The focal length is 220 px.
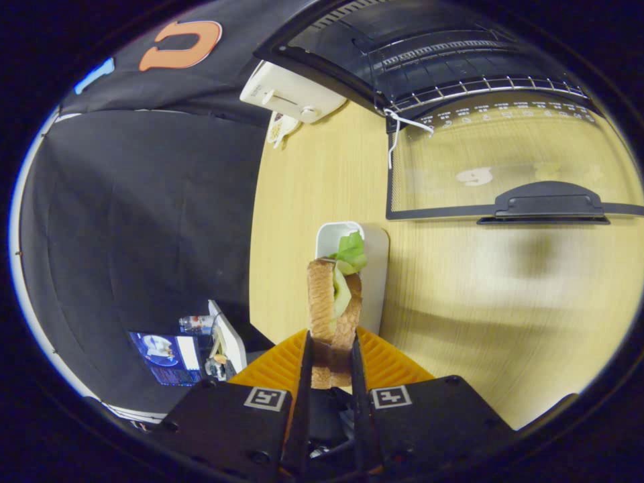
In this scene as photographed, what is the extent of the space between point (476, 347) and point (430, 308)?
2.77 inches

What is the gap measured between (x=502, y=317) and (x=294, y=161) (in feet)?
1.454

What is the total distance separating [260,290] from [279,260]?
0.128m

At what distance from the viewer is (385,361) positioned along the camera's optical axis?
9.2cm

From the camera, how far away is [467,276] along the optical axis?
16.1 cm

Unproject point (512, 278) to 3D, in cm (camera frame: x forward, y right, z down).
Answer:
(12.7, 16.1, 3.6)

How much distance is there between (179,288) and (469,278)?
1185mm

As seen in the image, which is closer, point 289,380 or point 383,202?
point 289,380

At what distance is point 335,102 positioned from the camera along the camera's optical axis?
0.897ft

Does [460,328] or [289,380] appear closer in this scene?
[289,380]

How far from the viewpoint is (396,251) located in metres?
0.225

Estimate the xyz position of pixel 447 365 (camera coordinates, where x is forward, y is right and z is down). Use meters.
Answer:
(0.152, 0.123, 0.142)

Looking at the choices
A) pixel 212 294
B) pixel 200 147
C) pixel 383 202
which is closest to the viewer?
pixel 383 202

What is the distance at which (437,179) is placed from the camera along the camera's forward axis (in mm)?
183

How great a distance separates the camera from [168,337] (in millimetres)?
678

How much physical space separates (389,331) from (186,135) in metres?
0.973

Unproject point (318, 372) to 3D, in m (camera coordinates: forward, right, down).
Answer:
(0.115, -0.004, 0.097)

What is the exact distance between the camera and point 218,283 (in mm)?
1031

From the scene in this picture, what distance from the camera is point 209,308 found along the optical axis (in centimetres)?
102.4

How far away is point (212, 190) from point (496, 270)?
38.56 inches

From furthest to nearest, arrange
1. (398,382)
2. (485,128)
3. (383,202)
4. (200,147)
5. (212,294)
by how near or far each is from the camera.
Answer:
(212,294) > (200,147) > (383,202) > (485,128) > (398,382)

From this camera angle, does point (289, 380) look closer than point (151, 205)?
Yes

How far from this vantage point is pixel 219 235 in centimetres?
94.2
